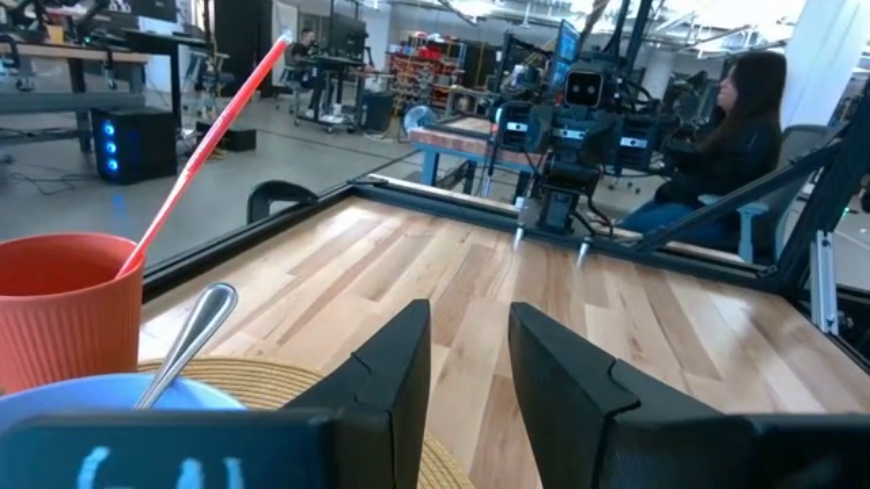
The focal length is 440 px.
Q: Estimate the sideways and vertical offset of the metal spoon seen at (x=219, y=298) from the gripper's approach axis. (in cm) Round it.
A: Shift 13 cm to the left and 5 cm down.
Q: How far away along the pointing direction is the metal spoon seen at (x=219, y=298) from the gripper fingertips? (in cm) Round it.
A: 12 cm from the fingertips.
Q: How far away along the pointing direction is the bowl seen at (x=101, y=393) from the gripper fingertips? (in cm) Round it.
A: 7 cm from the fingertips.
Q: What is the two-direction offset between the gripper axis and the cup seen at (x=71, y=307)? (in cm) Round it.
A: The in-plane displacement from the gripper axis to the cup seen at (x=71, y=307) amounts to 19 cm to the left and 5 cm down.
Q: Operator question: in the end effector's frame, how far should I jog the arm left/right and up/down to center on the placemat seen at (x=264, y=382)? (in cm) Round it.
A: Aligning the claw with the placemat seen at (x=264, y=382) in the gripper frame takes 14 cm to the left and 15 cm down.
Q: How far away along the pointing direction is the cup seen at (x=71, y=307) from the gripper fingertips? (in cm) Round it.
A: 10 cm from the fingertips.
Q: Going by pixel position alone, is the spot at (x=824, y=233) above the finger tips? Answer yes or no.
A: Yes.
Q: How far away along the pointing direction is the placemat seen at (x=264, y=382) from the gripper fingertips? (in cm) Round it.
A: 18 cm from the fingertips.
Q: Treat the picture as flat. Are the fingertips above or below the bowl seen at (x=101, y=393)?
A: The fingertips appear above the bowl seen at (x=101, y=393) in the picture.
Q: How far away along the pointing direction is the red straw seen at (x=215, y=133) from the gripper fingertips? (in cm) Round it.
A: 17 cm from the fingertips.
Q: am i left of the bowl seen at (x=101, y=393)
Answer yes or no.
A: no
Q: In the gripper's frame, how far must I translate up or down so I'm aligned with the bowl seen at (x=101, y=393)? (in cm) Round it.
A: The up/down offset of the bowl seen at (x=101, y=393) from the tool axis, in the tool frame, is 8 cm down.
